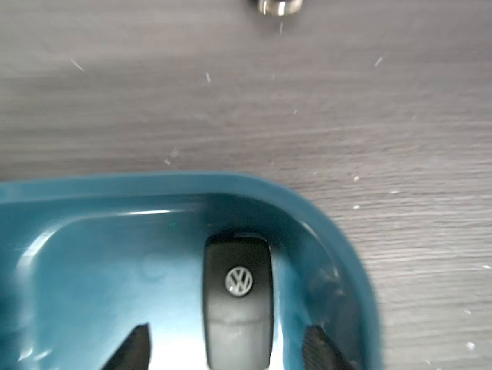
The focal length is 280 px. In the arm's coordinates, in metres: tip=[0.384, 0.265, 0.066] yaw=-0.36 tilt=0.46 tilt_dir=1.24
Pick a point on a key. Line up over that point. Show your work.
Key: pixel (238, 294)
Going straight down, the gripper lands at: (237, 303)
Error right in the picture: about 0.000 m
Error up in the picture: about 0.003 m
Picture right, in the arm's axes = (cos(yaw), sin(yaw)) = (cos(-0.36), sin(-0.36)) = (0.936, -0.352)
Picture up, in the arm's axes = (-sin(yaw), cos(yaw)) = (0.352, 0.936)
Move = error right * picture right + error up * picture up = 0.000 * (0.936, -0.352) + 0.003 * (0.352, 0.936) = (0.001, 0.003) m
Target = tip + move = (0.384, 0.265) + (0.001, 0.003) = (0.385, 0.268) m
Length of the move = sqrt(0.001^2 + 0.003^2) = 0.003 m
Lined up before the move (within 0.02 m)? 0.003 < 0.02, so yes
